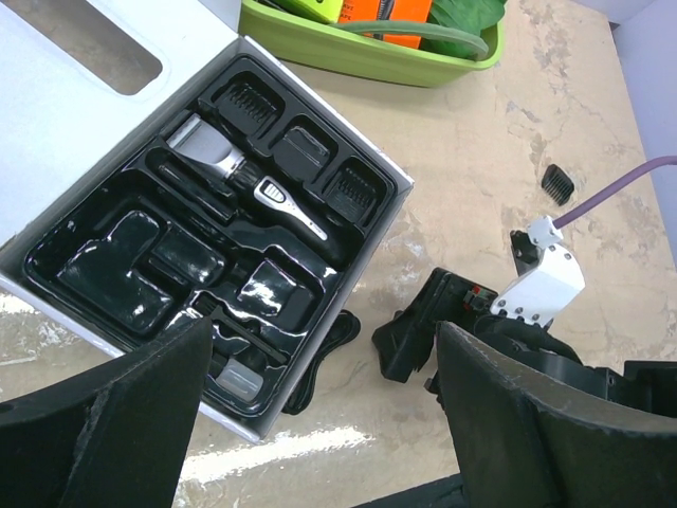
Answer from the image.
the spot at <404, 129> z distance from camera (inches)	19.6
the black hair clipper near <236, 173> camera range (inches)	13.4
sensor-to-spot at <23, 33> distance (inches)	11.2
